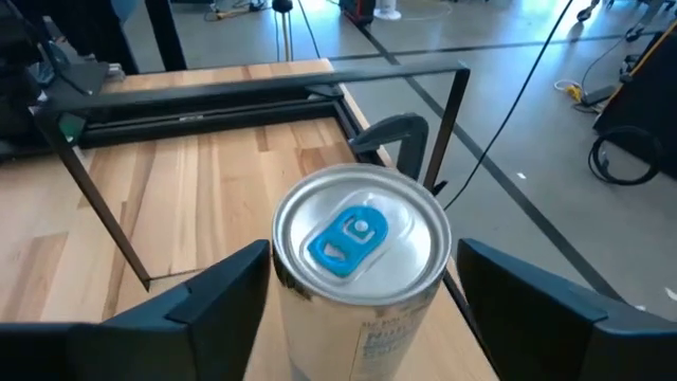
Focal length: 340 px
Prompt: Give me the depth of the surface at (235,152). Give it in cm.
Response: 40.9 cm

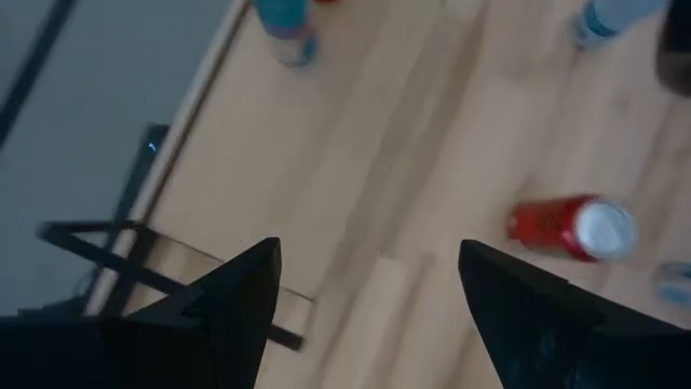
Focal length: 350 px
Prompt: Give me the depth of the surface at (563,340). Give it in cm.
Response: 6.7 cm

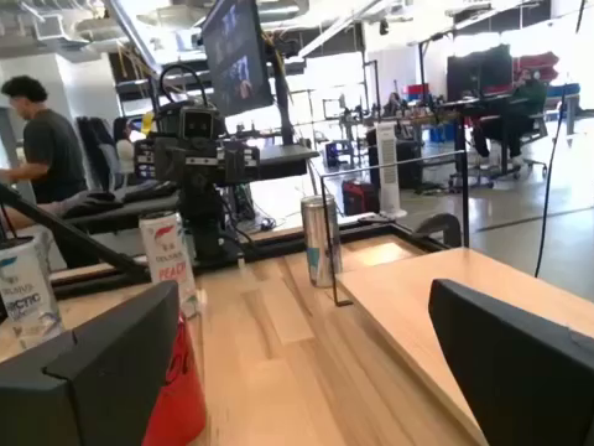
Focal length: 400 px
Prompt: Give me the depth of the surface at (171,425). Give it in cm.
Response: 31.9 cm

